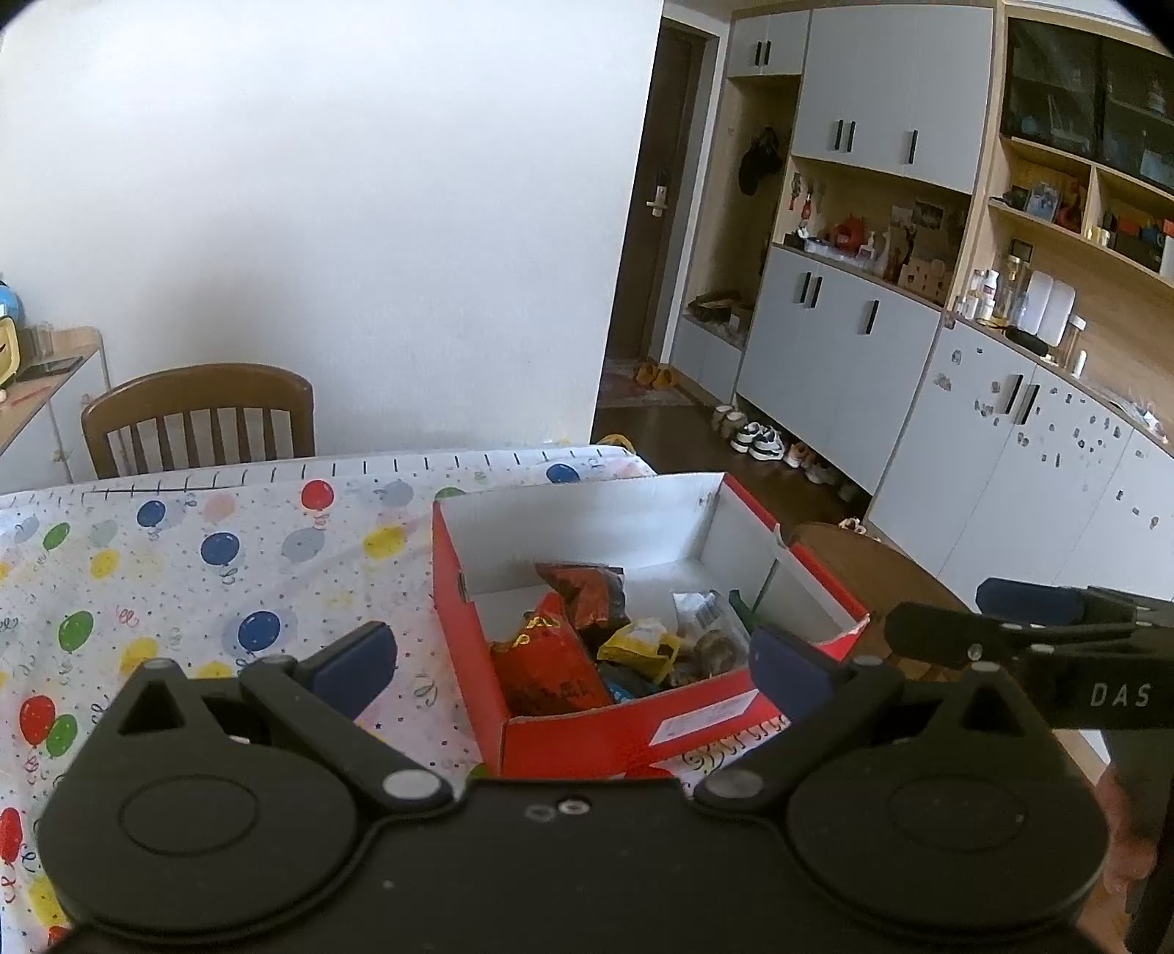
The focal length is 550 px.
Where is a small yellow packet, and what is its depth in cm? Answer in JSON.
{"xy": [646, 647], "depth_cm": 36.9}
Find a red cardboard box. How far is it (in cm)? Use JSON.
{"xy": [679, 531], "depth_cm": 52.4}
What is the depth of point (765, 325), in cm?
233.7
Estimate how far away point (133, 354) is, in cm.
89.6
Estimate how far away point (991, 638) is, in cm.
12.3
